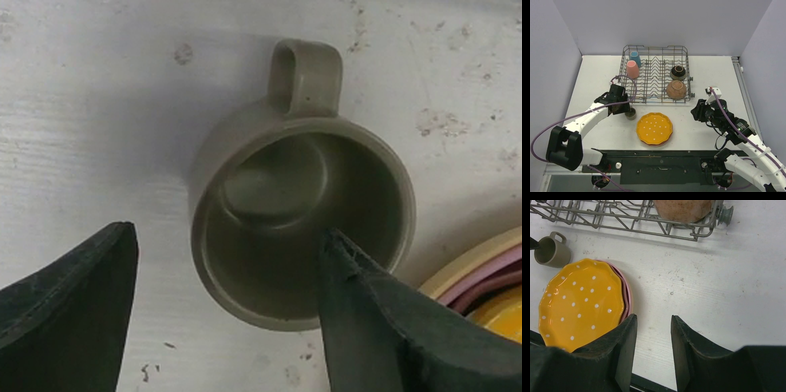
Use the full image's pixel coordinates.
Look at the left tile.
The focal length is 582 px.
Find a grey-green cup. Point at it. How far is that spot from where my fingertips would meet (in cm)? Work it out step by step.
Where the fingertips would meet: at (224, 236), depth ≈ 14.9 cm
Grey-green cup: at (302, 229), depth ≈ 20.9 cm
Ahead = object depth − fingertip depth = 20.9 − 14.9 = 6.0 cm
Right of the fingertips ≈ 2.6 cm
Down from the fingertips ≈ 0.4 cm
Straight-line distance = √(ahead² + right² + down²) = √(6.0² + 2.6² + 0.4²) = 6.6 cm
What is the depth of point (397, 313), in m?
0.087
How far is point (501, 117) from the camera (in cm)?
22.4
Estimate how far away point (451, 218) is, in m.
0.236
